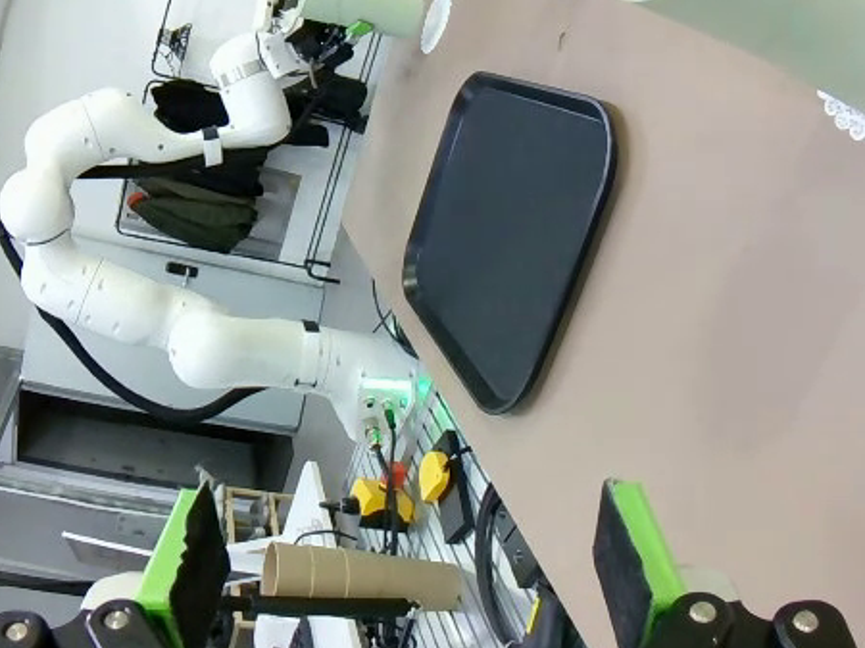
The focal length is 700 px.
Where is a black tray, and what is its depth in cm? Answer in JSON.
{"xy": [523, 170], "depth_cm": 60.1}
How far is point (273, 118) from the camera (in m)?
1.05
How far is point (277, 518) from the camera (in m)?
3.63
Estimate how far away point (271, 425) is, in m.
4.90
